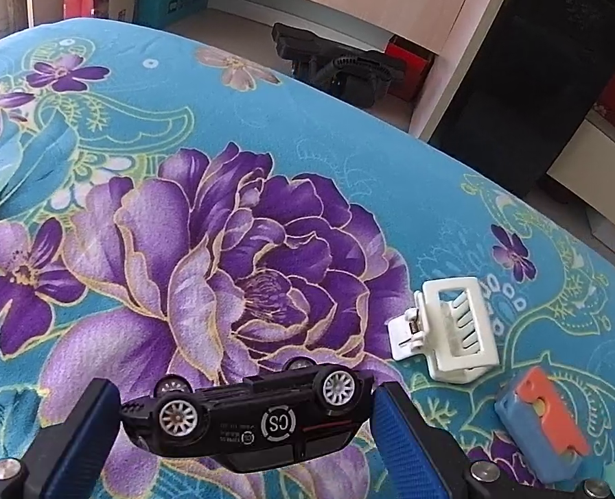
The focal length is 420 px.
At what distance from the camera does the spot at pixel [513, 495] appear?
(a) 2 centimetres
(b) 6 centimetres
(c) 13 centimetres
(d) 3 centimetres
-> b
Estimate the distance from the camera to the spot at pixel [502, 15].
(a) 91 centimetres
(b) 153 centimetres
-> a
Tell me which of the spot at pixel [549, 251] and the spot at pixel [228, 255] sits nearer to the lens.
(a) the spot at pixel [549, 251]
(b) the spot at pixel [228, 255]
-> b
quick check: the spot at pixel [418, 383] or the spot at pixel [489, 146] closer to cam?
(a) the spot at pixel [489, 146]
(b) the spot at pixel [418, 383]
-> b
camera to the spot at pixel [401, 352] distance pls
(a) 21 centimetres
(b) 14 centimetres
-> a
what's the real distance the spot at pixel [228, 255] to the spot at pixel [489, 146]
(a) 117 centimetres
(b) 62 centimetres
(c) 221 centimetres
(d) 419 centimetres
-> a
I'd like to know the distance between the spot at pixel [401, 352] and the spot at pixel [418, 383].
(a) 5 centimetres
(b) 3 centimetres
(c) 2 centimetres
-> c
